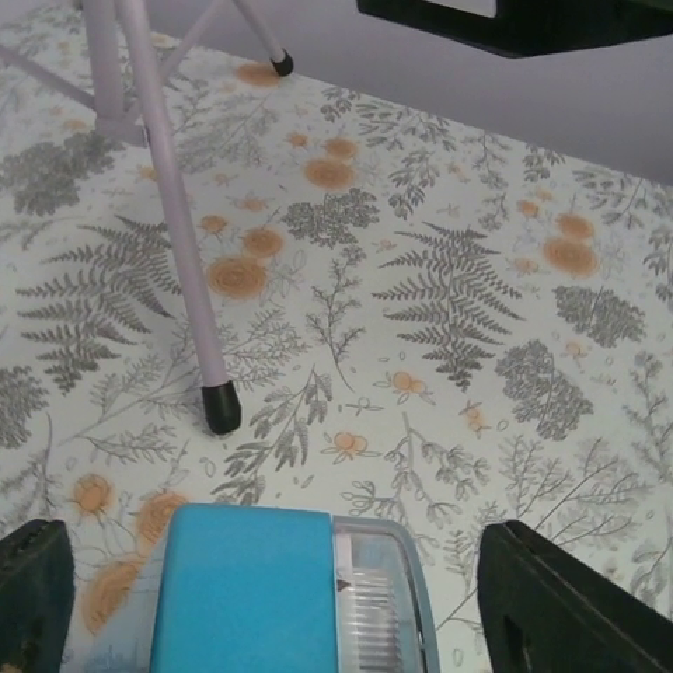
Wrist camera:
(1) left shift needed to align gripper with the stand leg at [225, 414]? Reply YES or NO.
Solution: YES
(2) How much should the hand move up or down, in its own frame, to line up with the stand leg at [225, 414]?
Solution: 9.9 cm down
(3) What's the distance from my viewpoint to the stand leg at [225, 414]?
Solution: 31.6 cm
